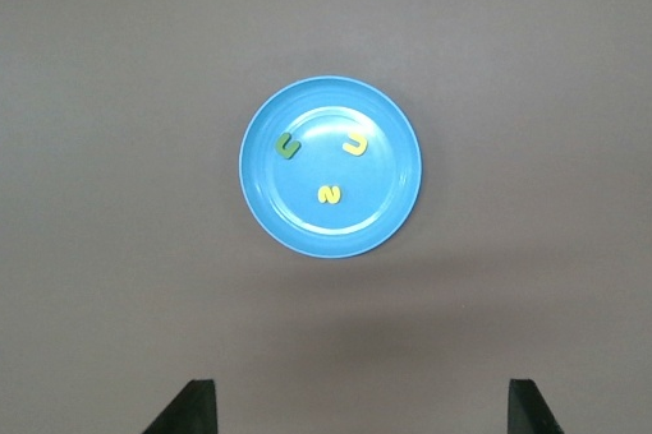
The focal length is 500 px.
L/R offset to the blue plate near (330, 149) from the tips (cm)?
From here, 6.2cm to the left.

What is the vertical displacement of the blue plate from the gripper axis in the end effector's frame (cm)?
You need 8.7cm up.

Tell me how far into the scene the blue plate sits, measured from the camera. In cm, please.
About 55.1cm.

